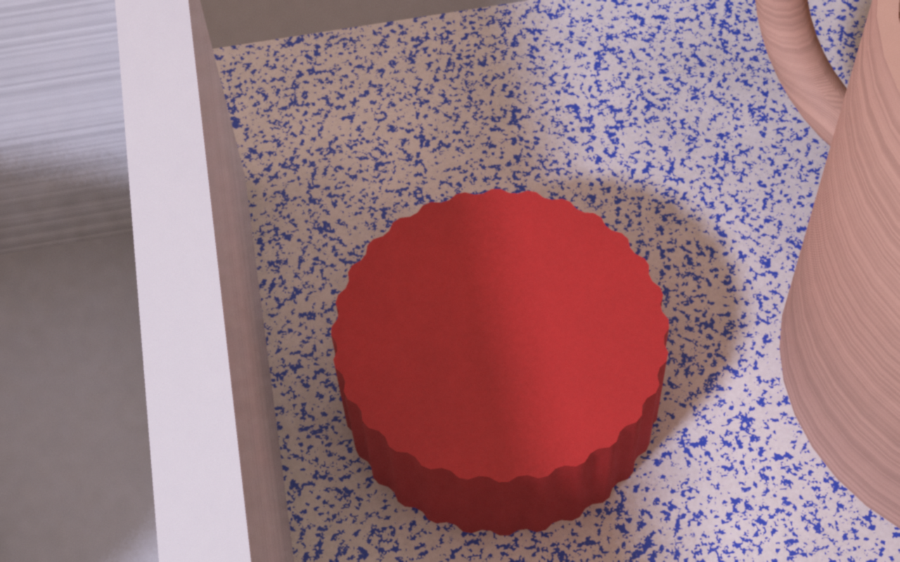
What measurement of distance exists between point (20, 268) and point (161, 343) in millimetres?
105

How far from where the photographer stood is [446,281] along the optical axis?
11.14 inches

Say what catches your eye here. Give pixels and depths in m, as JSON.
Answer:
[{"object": "cap", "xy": [500, 360], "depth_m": 0.274}]

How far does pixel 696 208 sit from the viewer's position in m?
0.317

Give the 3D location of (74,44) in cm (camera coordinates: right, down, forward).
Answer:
(-6.4, -4.1, 26.7)

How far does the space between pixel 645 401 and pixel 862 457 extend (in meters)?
0.040

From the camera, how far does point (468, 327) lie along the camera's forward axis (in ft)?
0.911

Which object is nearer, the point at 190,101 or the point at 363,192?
the point at 190,101

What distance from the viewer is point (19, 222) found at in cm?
30.6

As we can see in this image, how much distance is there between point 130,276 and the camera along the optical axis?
1.018 feet

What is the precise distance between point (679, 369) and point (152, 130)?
0.115 meters

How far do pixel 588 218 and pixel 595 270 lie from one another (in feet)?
0.038

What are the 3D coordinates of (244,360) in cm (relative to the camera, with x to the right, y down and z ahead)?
(-3.2, 1.2, 24.4)

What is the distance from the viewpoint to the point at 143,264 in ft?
0.741

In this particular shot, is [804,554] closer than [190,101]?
No

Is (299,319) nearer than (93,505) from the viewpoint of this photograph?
No

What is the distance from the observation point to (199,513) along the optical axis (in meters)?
0.205

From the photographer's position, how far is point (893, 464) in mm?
265
